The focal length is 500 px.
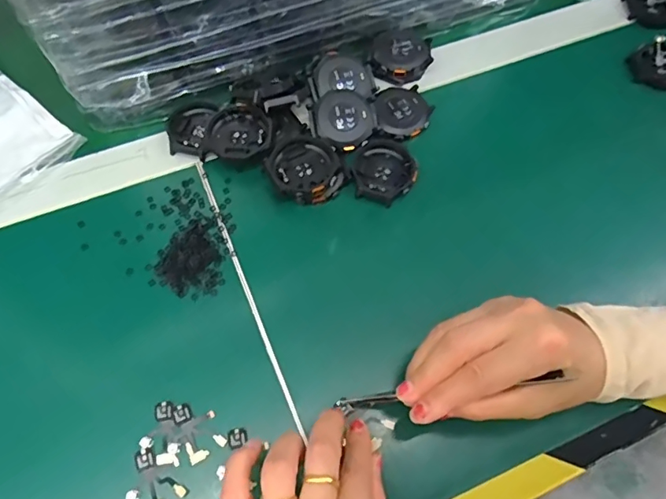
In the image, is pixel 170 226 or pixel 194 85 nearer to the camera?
pixel 170 226

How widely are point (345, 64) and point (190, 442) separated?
303 mm

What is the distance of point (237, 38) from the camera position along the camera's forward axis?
0.402 m

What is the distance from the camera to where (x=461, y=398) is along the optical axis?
262 mm

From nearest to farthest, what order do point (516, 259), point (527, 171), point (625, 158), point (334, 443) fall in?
point (334, 443)
point (625, 158)
point (527, 171)
point (516, 259)

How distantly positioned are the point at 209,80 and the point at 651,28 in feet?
1.407

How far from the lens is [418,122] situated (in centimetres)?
40.9

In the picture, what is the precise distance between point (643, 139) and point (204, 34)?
18.37 inches

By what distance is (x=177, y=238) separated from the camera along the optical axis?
0.354 metres

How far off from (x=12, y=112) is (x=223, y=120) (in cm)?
17.7

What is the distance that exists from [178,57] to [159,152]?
0.245 feet

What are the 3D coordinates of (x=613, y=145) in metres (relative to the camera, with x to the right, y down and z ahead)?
(0.318, -0.118, 0.569)

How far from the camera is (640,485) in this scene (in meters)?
1.039

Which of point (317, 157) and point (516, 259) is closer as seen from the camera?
point (317, 157)

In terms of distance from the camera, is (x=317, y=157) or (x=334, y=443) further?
(x=317, y=157)

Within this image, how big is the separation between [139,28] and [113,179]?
11.0 centimetres

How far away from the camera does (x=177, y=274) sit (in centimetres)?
34.6

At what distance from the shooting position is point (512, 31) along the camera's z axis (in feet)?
1.521

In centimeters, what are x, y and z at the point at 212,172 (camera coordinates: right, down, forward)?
(-9.3, -5.9, 38.5)

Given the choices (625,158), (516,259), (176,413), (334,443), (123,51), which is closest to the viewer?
(334,443)

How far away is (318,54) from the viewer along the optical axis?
0.434 m

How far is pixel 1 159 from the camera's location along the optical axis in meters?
0.390

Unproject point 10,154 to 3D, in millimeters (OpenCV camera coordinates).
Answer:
(-252, -74, 392)
